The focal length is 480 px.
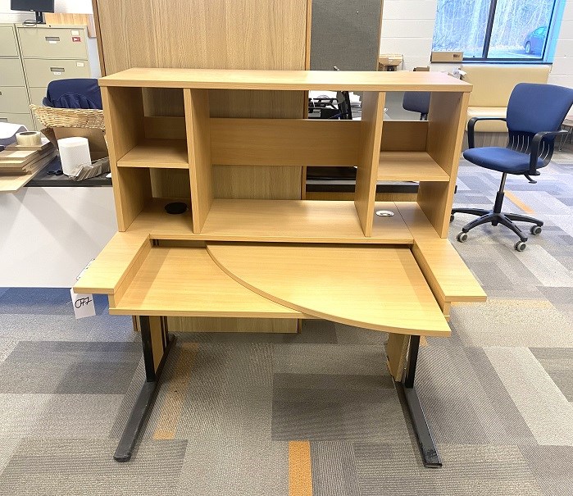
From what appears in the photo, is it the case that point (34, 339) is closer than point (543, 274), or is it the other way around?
point (34, 339)

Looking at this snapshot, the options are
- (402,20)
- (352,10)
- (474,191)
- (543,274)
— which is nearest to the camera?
(543,274)

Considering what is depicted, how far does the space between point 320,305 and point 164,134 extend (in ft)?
3.11

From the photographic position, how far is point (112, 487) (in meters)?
1.53

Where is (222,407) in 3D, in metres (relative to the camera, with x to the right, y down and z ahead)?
(-0.25, 0.62, 1.86)

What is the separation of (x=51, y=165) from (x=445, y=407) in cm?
209

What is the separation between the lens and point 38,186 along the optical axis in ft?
7.07

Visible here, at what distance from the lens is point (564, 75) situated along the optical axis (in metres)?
5.50

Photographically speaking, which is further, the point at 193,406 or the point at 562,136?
the point at 562,136

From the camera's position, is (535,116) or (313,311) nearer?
(313,311)

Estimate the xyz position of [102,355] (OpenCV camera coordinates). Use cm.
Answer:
(-82, 48, 213)

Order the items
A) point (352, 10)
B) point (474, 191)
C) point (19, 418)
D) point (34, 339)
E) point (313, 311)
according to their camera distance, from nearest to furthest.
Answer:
point (313, 311)
point (19, 418)
point (34, 339)
point (352, 10)
point (474, 191)

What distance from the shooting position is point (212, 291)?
1499 mm

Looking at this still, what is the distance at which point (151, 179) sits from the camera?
6.48 feet

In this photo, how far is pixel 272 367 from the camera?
6.85 ft

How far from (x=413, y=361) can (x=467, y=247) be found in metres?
1.58

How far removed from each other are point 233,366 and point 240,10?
1415mm

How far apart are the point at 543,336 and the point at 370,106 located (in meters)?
1.47

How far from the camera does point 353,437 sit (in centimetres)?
174

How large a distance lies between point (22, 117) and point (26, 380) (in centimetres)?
414

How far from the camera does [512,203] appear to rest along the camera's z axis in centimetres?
396

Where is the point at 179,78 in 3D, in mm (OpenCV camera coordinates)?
(-330, -526, 1491)

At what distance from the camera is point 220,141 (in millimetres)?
1845
